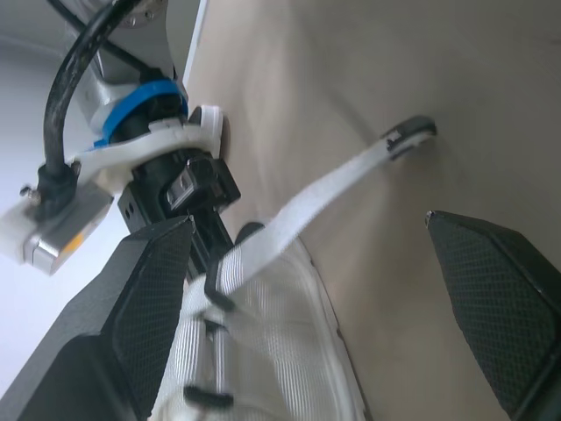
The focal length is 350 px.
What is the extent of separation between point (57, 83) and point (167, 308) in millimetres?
95

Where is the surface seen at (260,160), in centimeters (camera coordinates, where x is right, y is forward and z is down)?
(-1.8, 30.3, -4.2)

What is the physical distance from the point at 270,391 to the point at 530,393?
10.0cm

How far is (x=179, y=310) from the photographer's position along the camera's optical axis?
88 mm

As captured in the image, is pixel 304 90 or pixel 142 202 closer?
pixel 142 202

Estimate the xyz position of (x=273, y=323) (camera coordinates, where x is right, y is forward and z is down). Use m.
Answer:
(-0.004, 0.167, 0.055)

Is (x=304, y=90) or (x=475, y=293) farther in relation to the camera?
(x=304, y=90)

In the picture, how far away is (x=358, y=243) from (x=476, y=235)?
0.10m

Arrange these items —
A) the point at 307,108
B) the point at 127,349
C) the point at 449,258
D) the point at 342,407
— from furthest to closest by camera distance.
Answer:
the point at 307,108 > the point at 342,407 > the point at 449,258 > the point at 127,349

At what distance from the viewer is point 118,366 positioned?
2.31 inches

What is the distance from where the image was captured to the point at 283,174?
0.26m

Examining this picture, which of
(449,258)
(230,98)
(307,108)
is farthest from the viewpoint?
(230,98)

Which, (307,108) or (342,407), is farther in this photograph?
(307,108)

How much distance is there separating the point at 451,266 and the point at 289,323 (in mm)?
100

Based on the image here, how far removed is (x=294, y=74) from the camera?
0.26 meters

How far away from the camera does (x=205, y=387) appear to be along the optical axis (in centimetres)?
11.8

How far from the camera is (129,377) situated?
6.1cm

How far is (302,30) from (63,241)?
21.0 centimetres

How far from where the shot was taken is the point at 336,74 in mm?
208

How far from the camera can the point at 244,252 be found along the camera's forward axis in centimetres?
16.2

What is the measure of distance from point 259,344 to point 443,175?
0.345ft

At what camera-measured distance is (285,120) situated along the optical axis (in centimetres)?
26.6

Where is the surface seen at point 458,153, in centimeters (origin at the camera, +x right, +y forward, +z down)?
(6.5, 12.7, -2.1)
